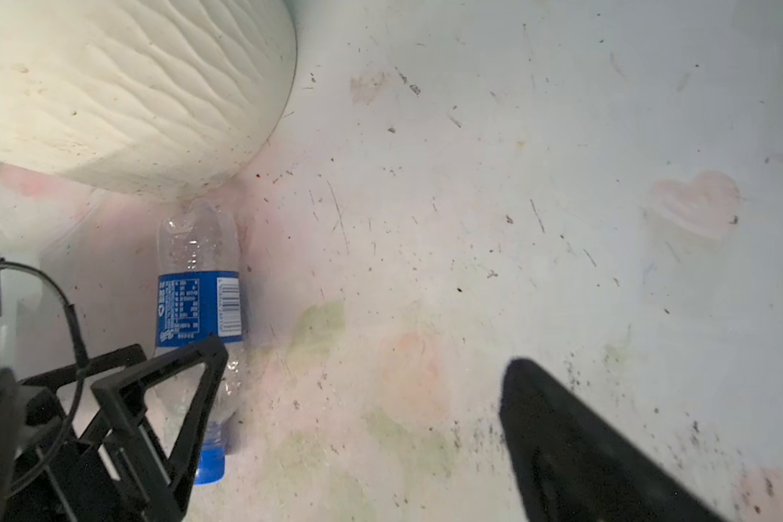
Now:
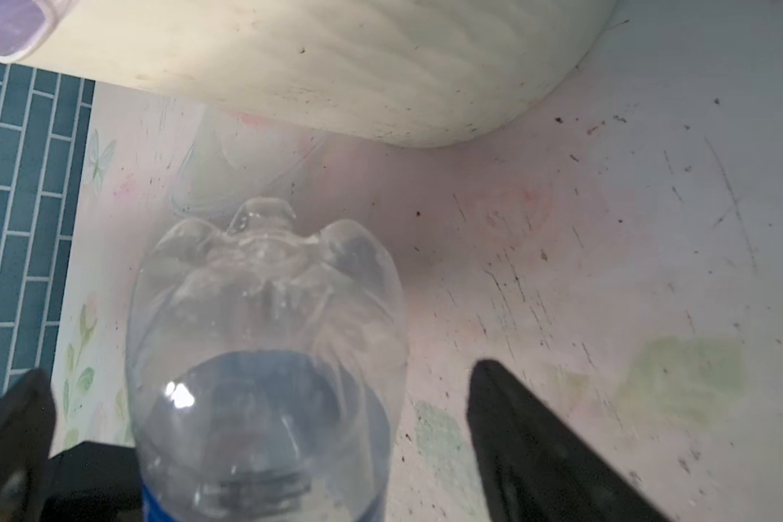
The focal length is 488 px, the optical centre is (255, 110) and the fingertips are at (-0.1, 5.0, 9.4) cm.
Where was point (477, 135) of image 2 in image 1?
[209, 189]
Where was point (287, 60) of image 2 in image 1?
[63, 119]
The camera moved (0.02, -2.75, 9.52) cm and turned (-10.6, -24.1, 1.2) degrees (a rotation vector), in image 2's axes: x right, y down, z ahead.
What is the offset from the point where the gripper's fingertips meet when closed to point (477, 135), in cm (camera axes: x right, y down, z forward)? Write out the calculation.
Match in image 1: (209, 189)
Lens distortion: small
Corrected for the turn = (209, 189) rotated by (10.6, 24.1, -1.2) degrees = (421, 97)
Parallax in x = 421 - 477 = -56 px
Pixels from centre = 421 - 255 = 166 px
Depth = (focal length * move right - pixels from centre * move ahead) / parallax = (488 * 0.02 - 166 * 9.52) / (-56) = (9.76 - 1580.32) / (-56) = -1570.56 / (-56) = 28.0 cm
Right of the camera = (x - centre x) * depth / focal length = (477 - 255) * 28.0 / 488 = 12.7 cm
Down from the camera = (y - centre y) * depth / focal length = (135 - 110) * 28.0 / 488 = 1.4 cm
Offset = (right, down, depth) - fingertips = (12.7, 1.4, 28.0) - (-0.1, 5.0, 9.4) = (12.8, -3.6, 18.6) cm
If I closed now, would that point be between the fingertips? no
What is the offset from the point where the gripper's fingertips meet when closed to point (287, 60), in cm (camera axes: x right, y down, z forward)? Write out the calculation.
Match in image 1: (63, 119)
Lens distortion: small, but non-square pixels can throw off triangulation
Depth ≈ 17.6 cm
Right of the camera = (x - centre x) * depth / focal length = (287 - 255) * 17.6 / 488 = 1.2 cm
Down from the camera = (y - centre y) * depth / focal length = (60 - 110) * 17.6 / 488 = -1.8 cm
Offset = (right, down, depth) - fingertips = (1.2, -1.8, 17.6) - (-0.1, 5.0, 9.4) = (1.3, -6.8, 8.2) cm
If I closed now, would that point be between the fingertips? no
